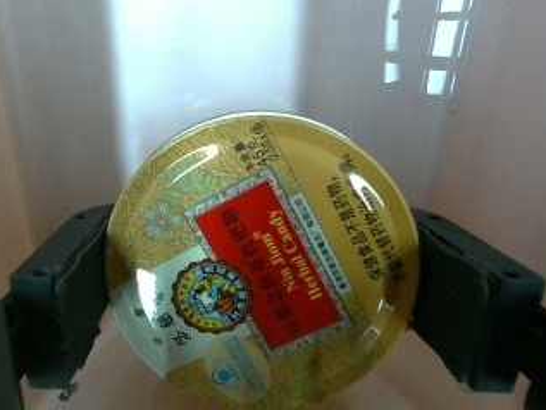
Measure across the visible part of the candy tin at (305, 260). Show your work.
True span: about 6.0 cm
Edges: (107, 260), (417, 260)
Span in the image = 417 - 107 = 310 px
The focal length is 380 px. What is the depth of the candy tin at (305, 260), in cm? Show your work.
Distance = focal length * true span / span in the image = 380 * 6.0 / 310 = 7.4 cm
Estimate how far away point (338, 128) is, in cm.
12.4
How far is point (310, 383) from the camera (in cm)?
7.6
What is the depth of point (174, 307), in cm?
7.4
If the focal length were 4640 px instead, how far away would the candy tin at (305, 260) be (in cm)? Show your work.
Distance = focal length * true span / span in the image = 4640 * 6.0 / 310 = 89.8 cm
